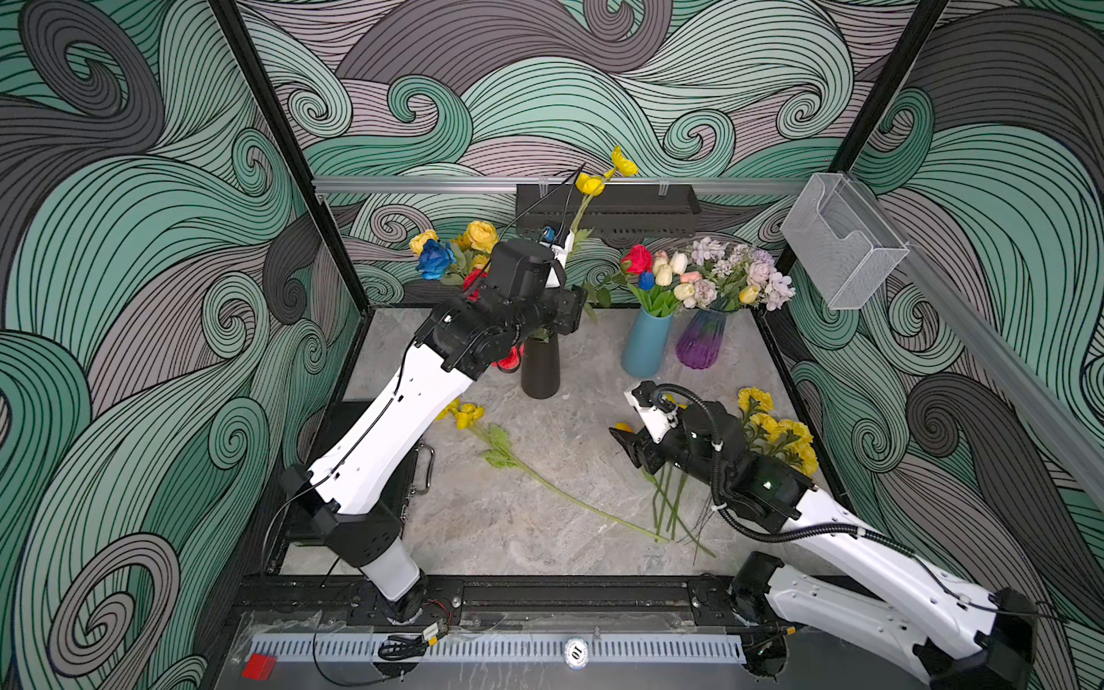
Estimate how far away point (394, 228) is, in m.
1.08
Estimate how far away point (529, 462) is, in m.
0.93
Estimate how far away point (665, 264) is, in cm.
87.4
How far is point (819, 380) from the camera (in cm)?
103.1
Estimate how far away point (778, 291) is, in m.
0.87
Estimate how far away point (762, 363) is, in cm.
110.5
